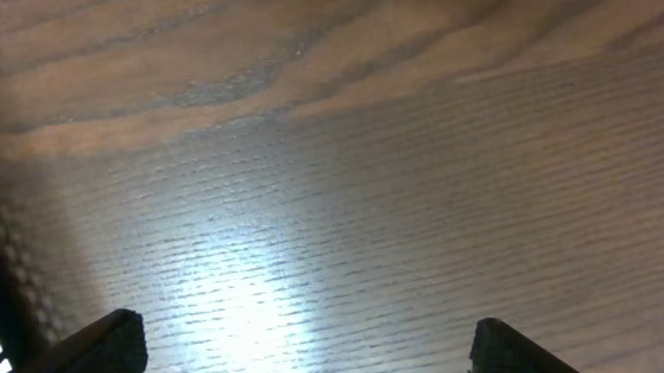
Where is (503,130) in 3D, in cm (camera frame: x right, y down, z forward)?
(7.6, -2.5, 20.7)

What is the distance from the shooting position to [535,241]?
0.22m

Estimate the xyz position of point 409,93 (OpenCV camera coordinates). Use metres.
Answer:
(0.034, -0.041, 0.201)

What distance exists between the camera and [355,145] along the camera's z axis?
207mm

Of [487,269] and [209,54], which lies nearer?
[209,54]

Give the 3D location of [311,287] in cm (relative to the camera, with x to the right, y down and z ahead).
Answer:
(-1.1, 5.0, 22.5)

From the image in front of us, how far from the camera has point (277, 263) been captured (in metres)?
0.22

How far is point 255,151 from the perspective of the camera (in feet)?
0.68

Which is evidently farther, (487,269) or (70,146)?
(487,269)

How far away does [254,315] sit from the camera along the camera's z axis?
0.750 feet

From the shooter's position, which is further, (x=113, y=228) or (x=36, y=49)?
(x=113, y=228)

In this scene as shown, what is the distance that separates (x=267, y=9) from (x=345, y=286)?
0.441 feet

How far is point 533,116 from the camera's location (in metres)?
0.21

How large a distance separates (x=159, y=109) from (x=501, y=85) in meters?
0.15

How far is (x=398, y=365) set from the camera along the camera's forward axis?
239 millimetres

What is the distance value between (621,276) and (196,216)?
0.21 meters

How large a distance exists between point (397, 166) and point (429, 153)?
0.61 inches

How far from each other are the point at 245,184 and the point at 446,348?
13.3cm

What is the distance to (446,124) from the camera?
0.675 ft

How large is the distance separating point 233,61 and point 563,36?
0.14 m

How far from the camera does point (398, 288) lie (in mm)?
227
